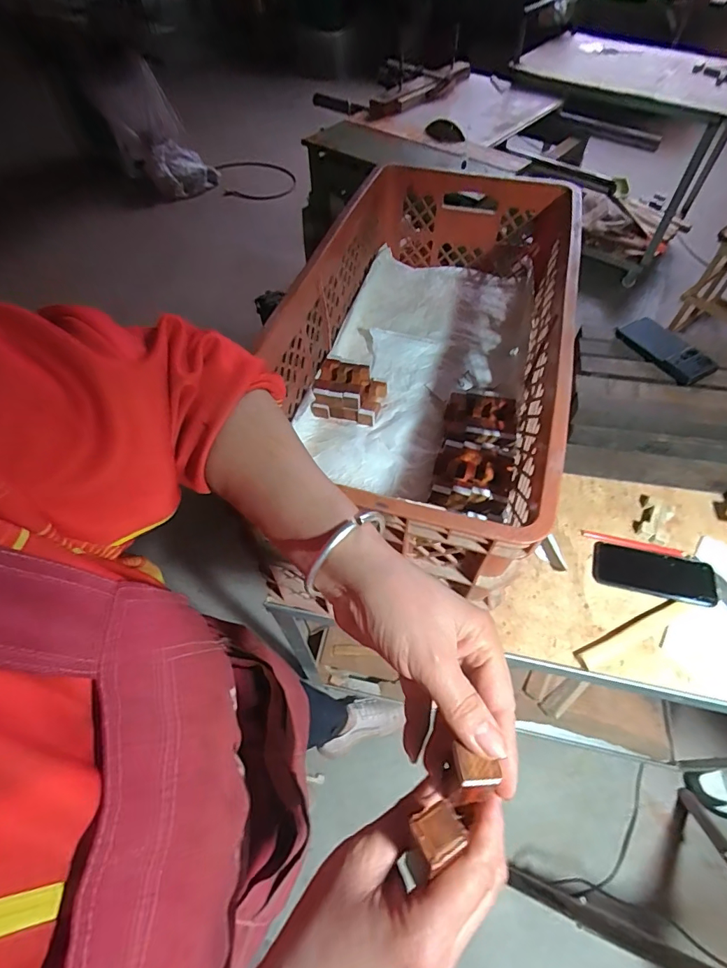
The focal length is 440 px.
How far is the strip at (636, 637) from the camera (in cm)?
65.0
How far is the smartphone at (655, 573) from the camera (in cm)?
70.0
